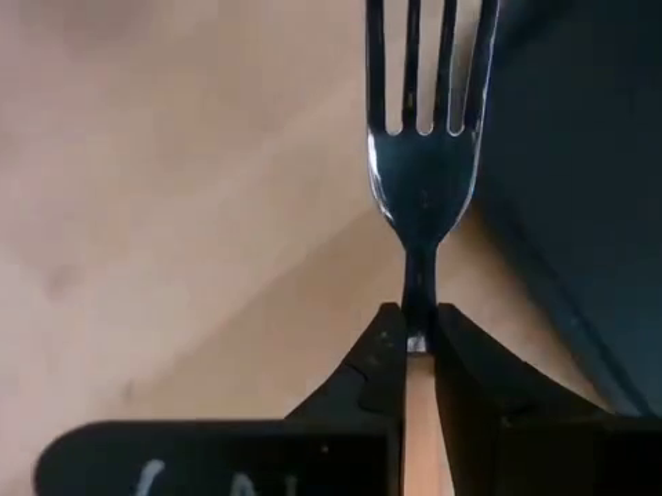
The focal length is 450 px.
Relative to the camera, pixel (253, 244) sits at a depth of 18.8 cm.
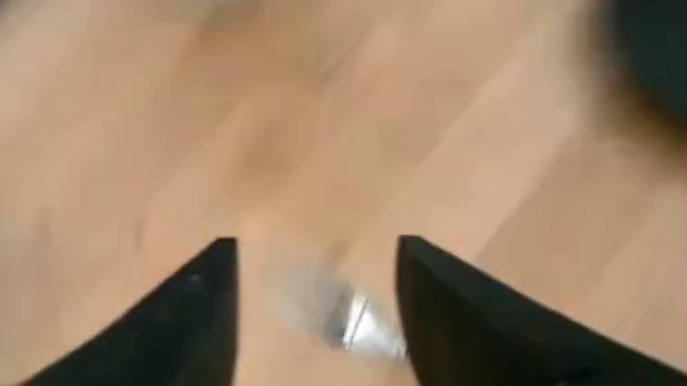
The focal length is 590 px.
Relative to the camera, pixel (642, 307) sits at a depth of 27.8 cm.
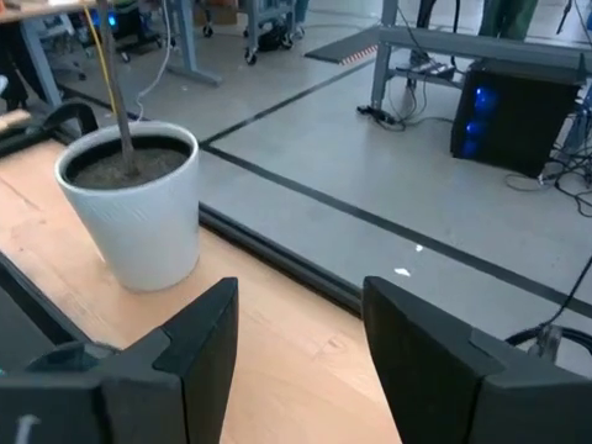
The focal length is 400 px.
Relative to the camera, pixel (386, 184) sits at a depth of 208.5 cm.
